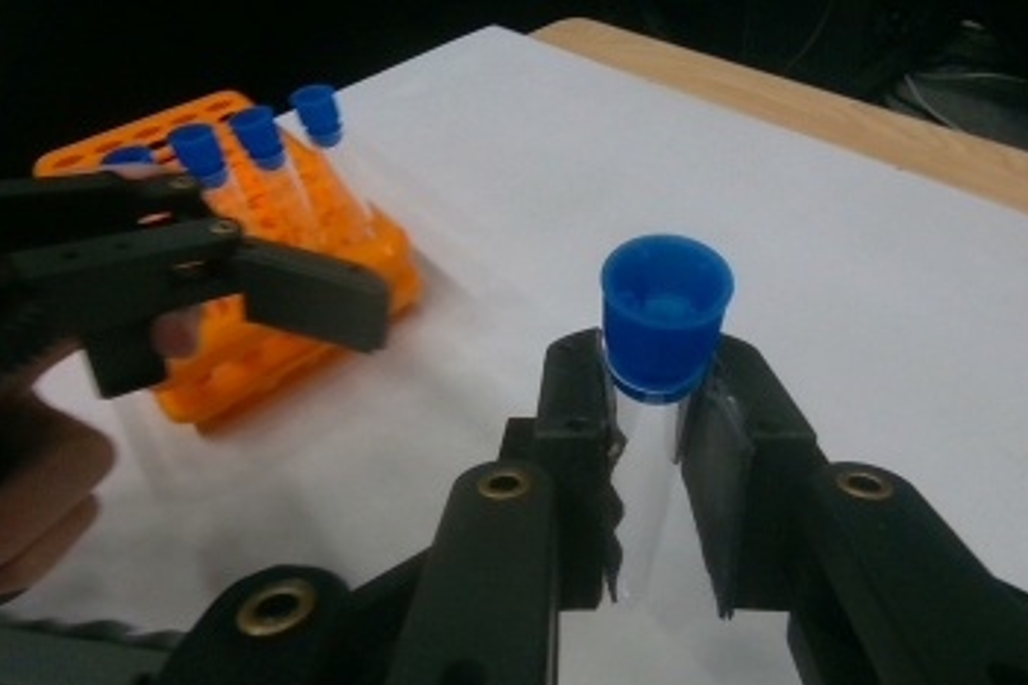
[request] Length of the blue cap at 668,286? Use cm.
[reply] 2.1cm
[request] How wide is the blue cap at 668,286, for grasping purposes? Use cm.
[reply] 1.4cm
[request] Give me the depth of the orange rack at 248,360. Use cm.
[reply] 27.4cm
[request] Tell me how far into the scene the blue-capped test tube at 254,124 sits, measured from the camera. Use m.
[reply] 0.231m
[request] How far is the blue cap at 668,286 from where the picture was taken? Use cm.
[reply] 8.0cm
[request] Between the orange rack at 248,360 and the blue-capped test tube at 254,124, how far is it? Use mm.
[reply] 99mm
